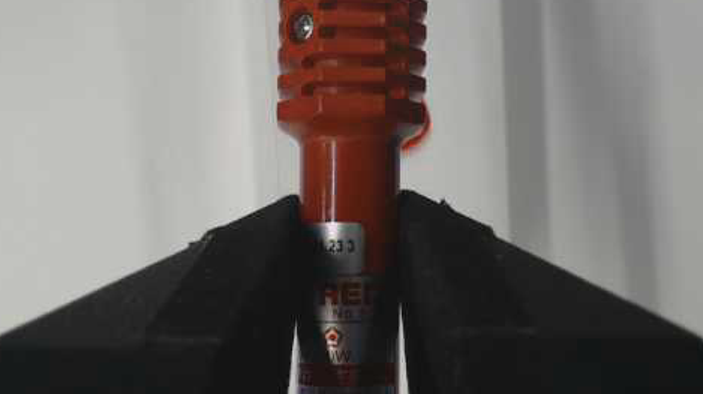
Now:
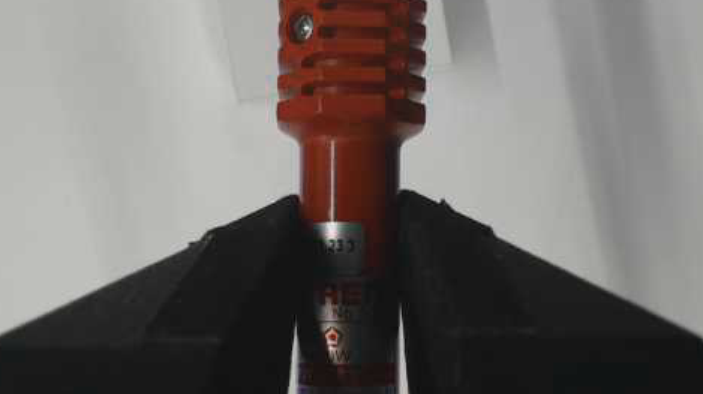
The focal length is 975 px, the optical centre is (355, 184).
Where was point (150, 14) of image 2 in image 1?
[203, 205]
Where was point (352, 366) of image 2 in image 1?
moved
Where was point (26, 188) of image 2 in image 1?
hidden
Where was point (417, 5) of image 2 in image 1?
on the gripper
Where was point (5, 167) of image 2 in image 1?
hidden
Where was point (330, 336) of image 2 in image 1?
moved
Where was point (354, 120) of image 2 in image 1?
moved
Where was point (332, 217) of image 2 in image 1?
moved
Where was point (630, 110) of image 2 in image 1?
hidden
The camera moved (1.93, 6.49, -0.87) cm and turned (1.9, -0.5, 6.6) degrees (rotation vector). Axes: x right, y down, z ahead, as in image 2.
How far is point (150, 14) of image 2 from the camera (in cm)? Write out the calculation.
Same point in image 1: (203, 205)
Lens distortion: small
With the camera's turn undone = (203, 205) rotated by (-1.9, 0.5, -6.6) degrees = (217, 254)
Disparity in y = 254 - 14 = 240 px
Pixels from centre = 254 - 184 = 70 px
Depth = (focal length · move down - pixels from centre · move ahead) / disparity = (975 · 6.49 - 70 · (-0.87)) / 240 = (6327.75 - (-60.9)) / 240 = 6388.65 / 240 = 26.6 cm
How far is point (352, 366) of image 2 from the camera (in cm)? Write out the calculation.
Same point in image 1: it moved, so can't triangulate
Depth by eye ≈ 14.9 cm
